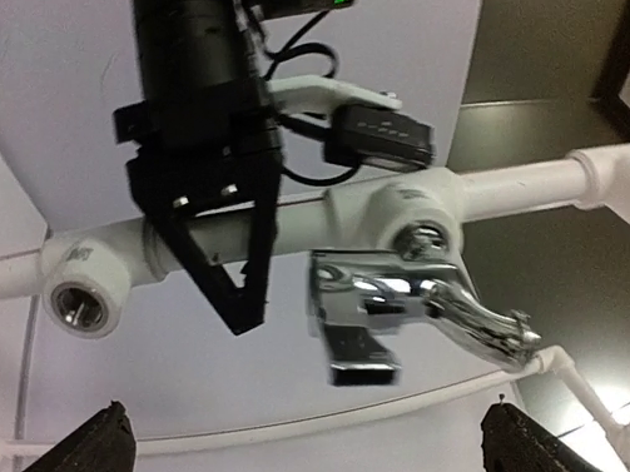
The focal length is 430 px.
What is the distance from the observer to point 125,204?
0.919 metres

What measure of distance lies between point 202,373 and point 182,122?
2.148ft

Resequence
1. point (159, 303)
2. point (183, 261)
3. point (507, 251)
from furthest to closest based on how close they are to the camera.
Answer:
point (507, 251) → point (159, 303) → point (183, 261)

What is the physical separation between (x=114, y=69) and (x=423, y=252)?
0.700 meters

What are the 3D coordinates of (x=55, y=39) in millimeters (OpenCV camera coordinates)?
(-437, -329, 584)

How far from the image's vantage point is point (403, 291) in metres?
0.149

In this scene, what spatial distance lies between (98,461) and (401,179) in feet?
0.521

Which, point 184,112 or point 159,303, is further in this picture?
point 159,303

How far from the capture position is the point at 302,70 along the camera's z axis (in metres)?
0.732

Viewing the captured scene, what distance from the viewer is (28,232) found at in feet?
2.601

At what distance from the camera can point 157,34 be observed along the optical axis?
0.168 m

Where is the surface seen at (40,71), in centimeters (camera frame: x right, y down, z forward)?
(-48.7, -28.8, 62.2)

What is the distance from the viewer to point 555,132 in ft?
3.973

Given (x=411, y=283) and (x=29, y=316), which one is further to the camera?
(x=29, y=316)

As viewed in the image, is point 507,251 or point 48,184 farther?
point 507,251

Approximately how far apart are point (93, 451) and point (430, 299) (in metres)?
0.115

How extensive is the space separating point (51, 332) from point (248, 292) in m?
0.795

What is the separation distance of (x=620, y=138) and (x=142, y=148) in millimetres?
1565

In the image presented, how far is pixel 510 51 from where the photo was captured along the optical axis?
113.9 centimetres

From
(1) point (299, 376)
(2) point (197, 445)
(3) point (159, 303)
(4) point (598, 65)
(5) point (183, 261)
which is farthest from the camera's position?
(4) point (598, 65)

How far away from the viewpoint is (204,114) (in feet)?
0.524

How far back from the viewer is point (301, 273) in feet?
2.821

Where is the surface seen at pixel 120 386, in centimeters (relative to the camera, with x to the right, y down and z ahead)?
(-35.3, 27.8, 70.6)
